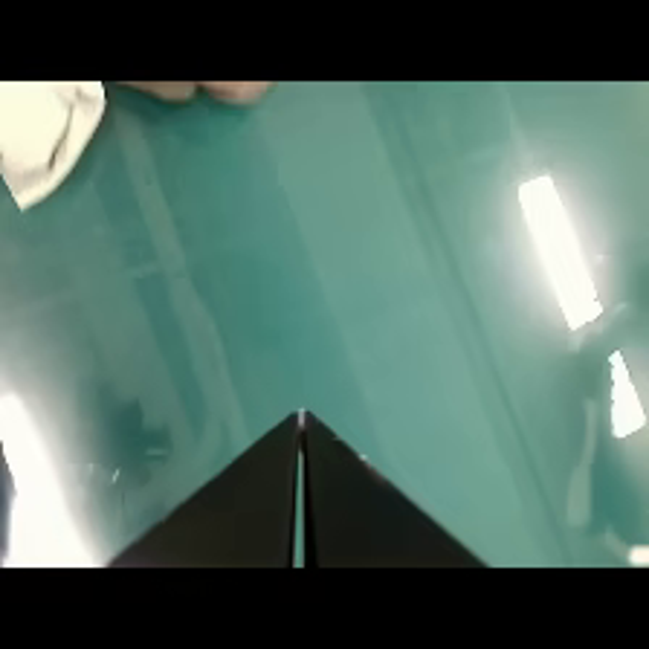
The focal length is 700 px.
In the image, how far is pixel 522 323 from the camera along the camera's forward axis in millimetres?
542

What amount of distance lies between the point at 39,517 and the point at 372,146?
1.159 ft

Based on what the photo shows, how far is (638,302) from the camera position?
1.867 ft

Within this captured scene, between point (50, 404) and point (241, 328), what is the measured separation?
13.7 centimetres

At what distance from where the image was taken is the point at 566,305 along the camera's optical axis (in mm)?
553

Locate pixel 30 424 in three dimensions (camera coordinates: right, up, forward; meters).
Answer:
(-0.178, -0.058, 0.454)

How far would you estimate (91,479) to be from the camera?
45.8 centimetres

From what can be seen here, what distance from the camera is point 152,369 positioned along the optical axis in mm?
474

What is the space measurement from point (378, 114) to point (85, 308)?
26.2cm

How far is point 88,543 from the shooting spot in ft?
1.49

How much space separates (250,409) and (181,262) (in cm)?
11.4

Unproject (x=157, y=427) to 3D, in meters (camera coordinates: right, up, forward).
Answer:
(-0.098, -0.062, 0.471)

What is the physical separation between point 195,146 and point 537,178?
0.27 meters

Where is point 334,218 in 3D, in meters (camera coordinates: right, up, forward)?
(0.024, 0.086, 0.515)

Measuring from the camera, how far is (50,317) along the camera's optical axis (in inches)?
18.29

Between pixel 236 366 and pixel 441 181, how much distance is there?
0.708 feet

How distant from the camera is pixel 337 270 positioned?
511 mm

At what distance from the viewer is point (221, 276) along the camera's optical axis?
491mm
